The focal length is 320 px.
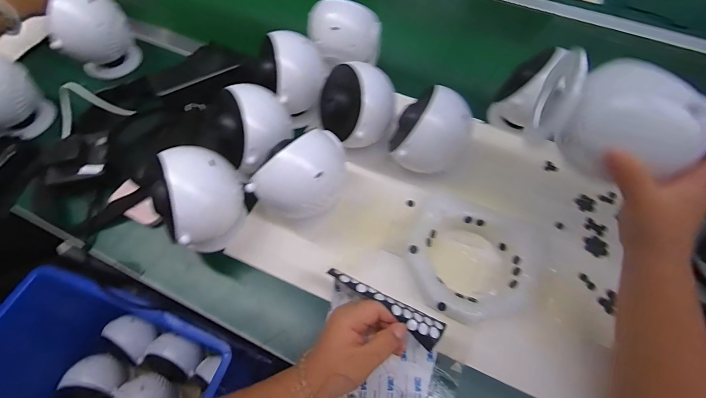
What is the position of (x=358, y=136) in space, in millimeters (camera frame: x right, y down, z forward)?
(7, -78, 398)

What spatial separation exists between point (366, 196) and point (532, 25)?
2.180 ft

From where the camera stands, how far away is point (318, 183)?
1.116ft

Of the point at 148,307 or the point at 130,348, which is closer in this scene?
the point at 148,307

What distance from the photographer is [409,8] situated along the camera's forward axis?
1051 millimetres

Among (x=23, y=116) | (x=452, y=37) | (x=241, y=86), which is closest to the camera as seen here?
(x=241, y=86)

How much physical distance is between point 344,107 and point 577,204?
1.113 ft

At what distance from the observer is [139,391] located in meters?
0.62

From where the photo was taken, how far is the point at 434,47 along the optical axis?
1005 mm

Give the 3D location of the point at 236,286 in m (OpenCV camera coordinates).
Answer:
(-0.141, 0.106, 0.392)

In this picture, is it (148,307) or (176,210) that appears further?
(148,307)

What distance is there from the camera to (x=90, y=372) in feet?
2.13

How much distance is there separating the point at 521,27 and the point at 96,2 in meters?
0.86

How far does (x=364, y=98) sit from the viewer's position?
0.38m

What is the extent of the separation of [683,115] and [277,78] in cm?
39.3

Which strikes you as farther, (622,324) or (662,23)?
(662,23)

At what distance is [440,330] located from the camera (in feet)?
0.98

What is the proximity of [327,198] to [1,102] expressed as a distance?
18.57 inches

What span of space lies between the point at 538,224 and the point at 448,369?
0.728ft

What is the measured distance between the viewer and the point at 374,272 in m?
0.40

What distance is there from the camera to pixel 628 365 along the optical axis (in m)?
0.30

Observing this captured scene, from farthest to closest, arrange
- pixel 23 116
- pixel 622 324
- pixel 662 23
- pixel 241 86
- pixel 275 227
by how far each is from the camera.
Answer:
pixel 662 23, pixel 23 116, pixel 275 227, pixel 241 86, pixel 622 324

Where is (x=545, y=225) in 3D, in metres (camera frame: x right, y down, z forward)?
(0.255, 0.034, 0.421)
